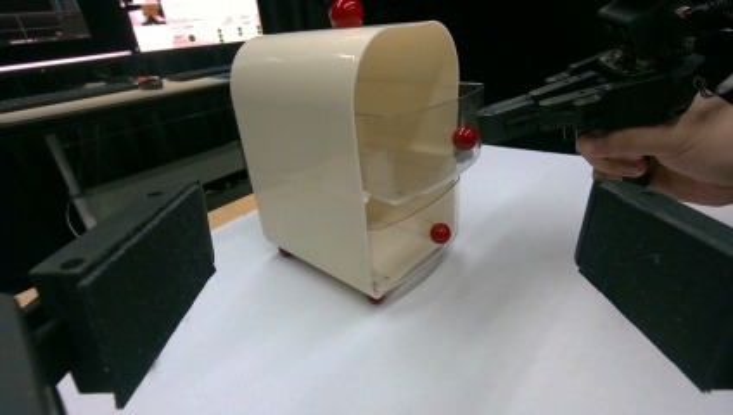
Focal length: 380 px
The depth offset of the surface at (154,102) relative to the surface at (293,223) is 81 cm.
The scene depth at the surface at (592,99) is 25 cm.
Going straight from the surface at (146,151) to the surface at (441,68) covers 209 cm.
A straight line from the surface at (244,334) to the surface at (592,99) would be 31 cm long.
The surface at (441,68) is more remote from the camera than the surface at (516,377) by 8 cm.
